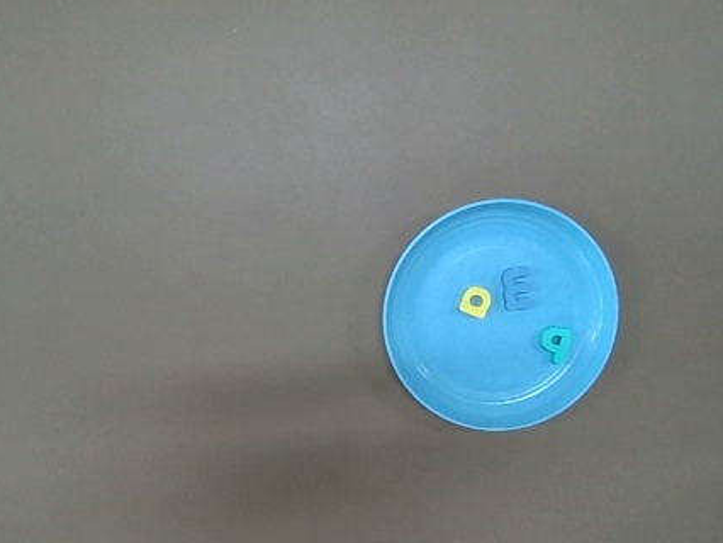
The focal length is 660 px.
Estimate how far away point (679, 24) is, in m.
0.534
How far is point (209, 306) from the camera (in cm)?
57.5
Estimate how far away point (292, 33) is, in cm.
54.0
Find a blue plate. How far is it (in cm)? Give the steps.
Pixel: (499, 316)
Edges: (384, 315), (618, 315)
Span in the image = 618 - 384 = 234 px
Real span ~ 19.5 cm
Distance = focal length * real span / span in the image = 660 * 19.5 / 234 = 55.0 cm
